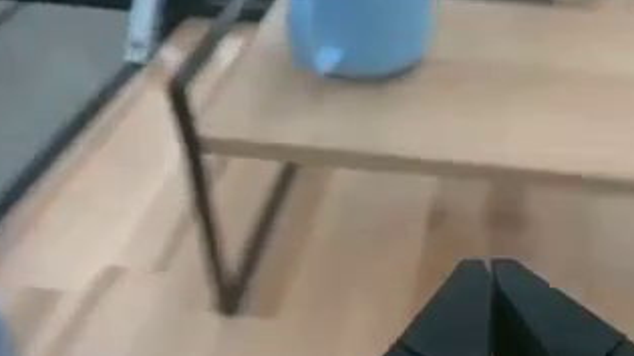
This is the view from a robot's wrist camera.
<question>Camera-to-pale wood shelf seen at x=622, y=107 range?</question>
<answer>35.1 centimetres</answer>
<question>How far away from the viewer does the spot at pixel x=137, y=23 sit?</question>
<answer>72.5 centimetres</answer>
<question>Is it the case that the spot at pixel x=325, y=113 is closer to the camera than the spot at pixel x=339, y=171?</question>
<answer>Yep</answer>
